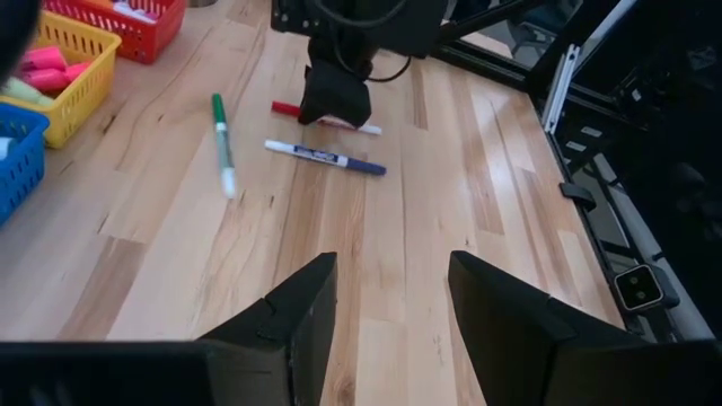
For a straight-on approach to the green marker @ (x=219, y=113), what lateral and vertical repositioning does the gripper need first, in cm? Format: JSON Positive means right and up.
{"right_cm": -16.3, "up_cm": 1.7}
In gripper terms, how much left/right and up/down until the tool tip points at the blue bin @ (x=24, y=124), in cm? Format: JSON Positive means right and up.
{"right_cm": -25.2, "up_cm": 2.2}
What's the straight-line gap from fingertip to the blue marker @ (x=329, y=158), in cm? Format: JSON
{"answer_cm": 30.3}
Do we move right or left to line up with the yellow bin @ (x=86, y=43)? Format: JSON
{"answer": "left"}
